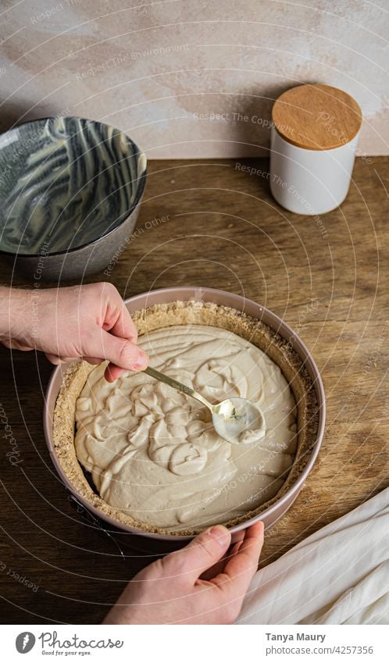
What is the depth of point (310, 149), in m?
1.00
